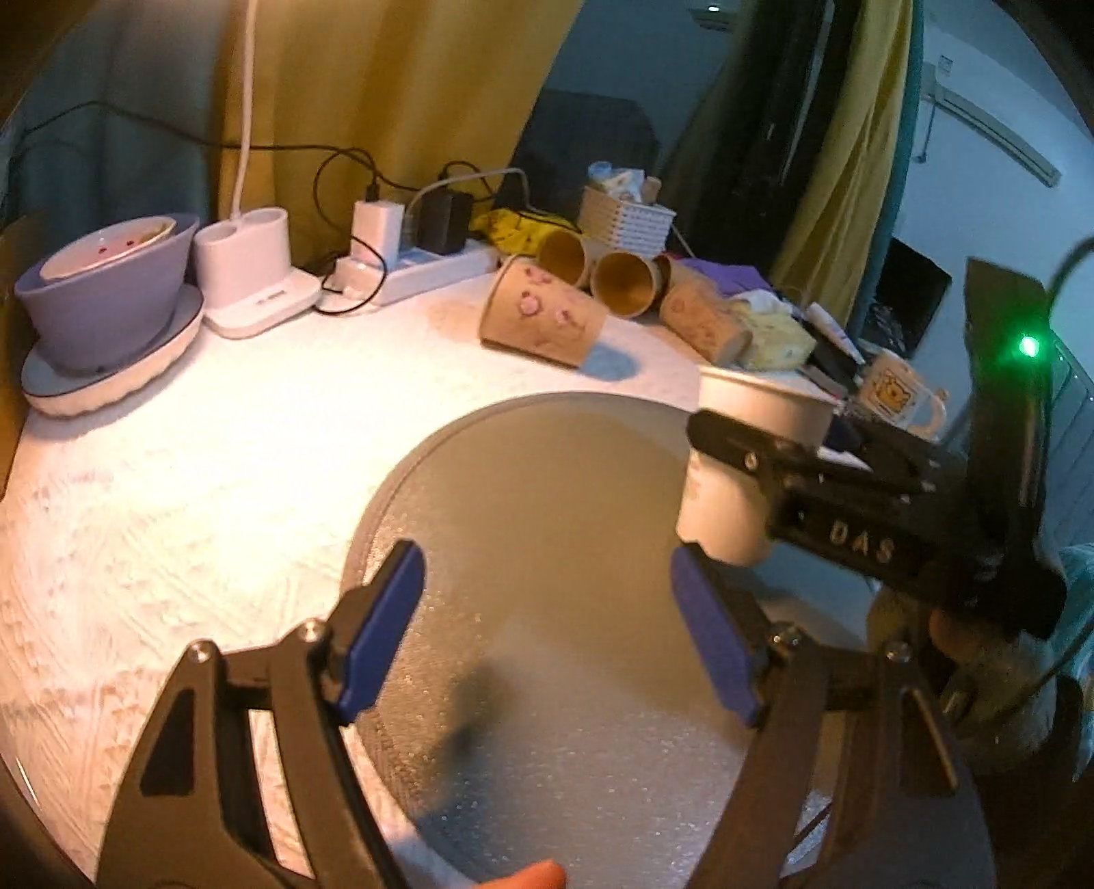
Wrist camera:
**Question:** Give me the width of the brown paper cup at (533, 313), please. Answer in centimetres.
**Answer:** Side to side, the width of the brown paper cup at (533, 313) is about 8.3 cm.

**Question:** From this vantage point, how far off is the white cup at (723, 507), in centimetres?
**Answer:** The camera is separated from the white cup at (723, 507) by 17.2 cm.

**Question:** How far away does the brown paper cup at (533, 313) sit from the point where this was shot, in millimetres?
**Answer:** The estimated depth of the brown paper cup at (533, 313) from the camera is 287 mm.

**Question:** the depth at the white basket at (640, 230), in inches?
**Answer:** The white basket at (640, 230) sits 18.9 in from the camera.

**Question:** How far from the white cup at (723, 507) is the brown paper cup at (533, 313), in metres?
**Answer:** The actual distance between the brown paper cup at (533, 313) and the white cup at (723, 507) is close to 0.187 m.

